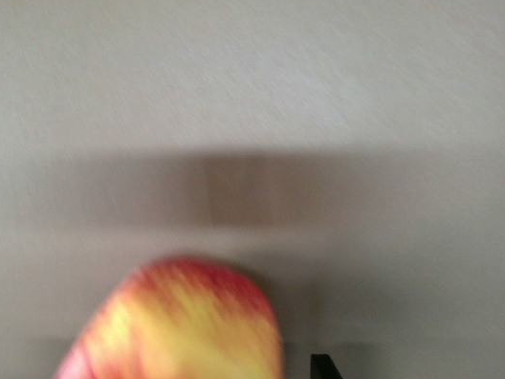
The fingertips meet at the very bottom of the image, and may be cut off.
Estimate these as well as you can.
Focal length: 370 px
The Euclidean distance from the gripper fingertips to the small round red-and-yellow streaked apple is 6 centimetres.
